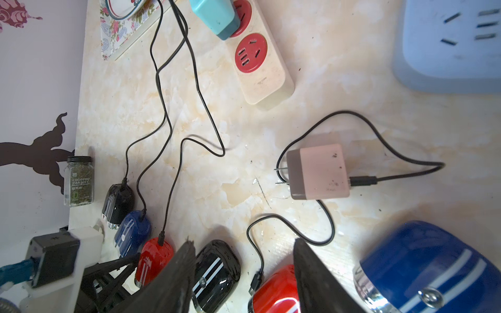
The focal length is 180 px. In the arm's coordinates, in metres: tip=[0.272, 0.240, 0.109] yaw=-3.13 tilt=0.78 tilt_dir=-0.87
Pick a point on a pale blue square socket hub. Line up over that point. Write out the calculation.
Pale blue square socket hub: at (216, 12)
Going straight down, the gripper lands at: (297, 214)
Offset right in the picture ≈ -0.046 m
Offset up in the picture ≈ 0.173 m
Picture right, in the arm's axes = (cos(yaw), sin(yaw)) = (cos(-3.13), sin(-3.13)) = (-1.000, -0.012)
Picture up, in the arm's axes = (-sin(yaw), cos(yaw)) = (0.012, -1.000)
Move = offset right · picture right + offset up · picture up = -0.046 · (-1.000, -0.012) + 0.173 · (0.012, -1.000) = (0.048, -0.172) m
Goal = tip + move = (0.272, 0.240) + (0.048, -0.172) = (0.320, 0.068) m
Length of the move = √(0.048² + (-0.172)²) = 0.179 m
Lined up before moving (within 0.02 m)? 0.179 ≥ 0.02, so no
